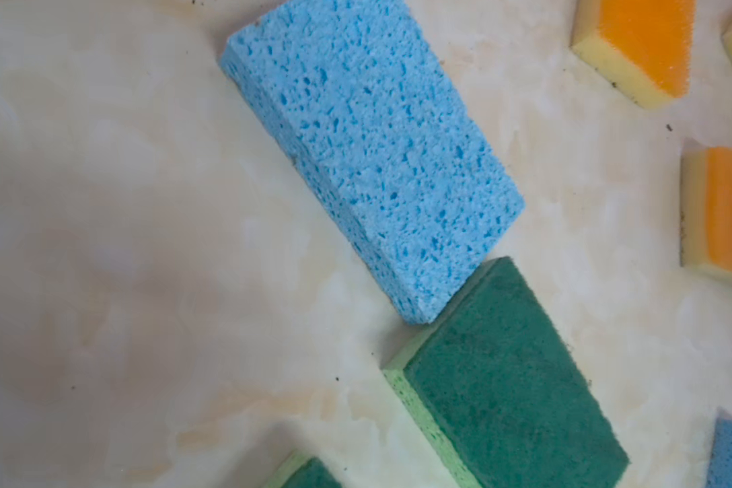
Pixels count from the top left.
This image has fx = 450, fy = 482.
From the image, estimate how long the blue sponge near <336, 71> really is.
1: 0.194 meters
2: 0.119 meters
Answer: 2
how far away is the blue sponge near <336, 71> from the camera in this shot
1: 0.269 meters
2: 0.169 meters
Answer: 2
